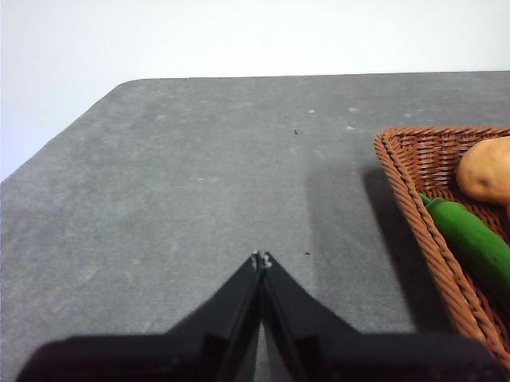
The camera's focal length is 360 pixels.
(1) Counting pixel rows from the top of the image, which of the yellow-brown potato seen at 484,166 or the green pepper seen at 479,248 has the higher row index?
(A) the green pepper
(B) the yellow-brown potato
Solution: (A) the green pepper
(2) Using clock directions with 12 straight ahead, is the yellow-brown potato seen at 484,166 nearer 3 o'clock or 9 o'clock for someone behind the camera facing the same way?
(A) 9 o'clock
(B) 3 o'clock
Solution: (B) 3 o'clock
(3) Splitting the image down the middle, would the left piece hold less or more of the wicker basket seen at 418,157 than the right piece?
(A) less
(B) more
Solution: (A) less
